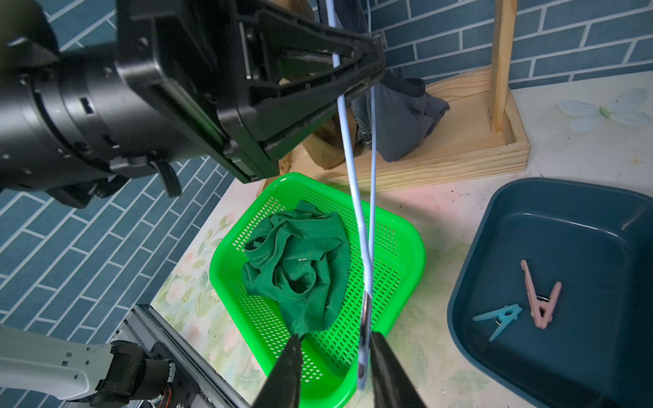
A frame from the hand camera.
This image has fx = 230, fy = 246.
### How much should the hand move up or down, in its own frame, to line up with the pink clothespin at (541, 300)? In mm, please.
133mm down.

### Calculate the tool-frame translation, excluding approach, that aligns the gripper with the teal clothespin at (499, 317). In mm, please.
214mm to the right, 154mm down.

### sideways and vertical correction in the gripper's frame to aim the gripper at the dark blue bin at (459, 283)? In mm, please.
156mm to the right, 108mm down.

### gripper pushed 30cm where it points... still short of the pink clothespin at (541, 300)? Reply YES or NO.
NO.

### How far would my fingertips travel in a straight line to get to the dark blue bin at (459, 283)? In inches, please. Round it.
About 10in.

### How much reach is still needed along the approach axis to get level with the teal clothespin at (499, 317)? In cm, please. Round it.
About 14cm.

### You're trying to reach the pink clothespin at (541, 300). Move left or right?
Right.

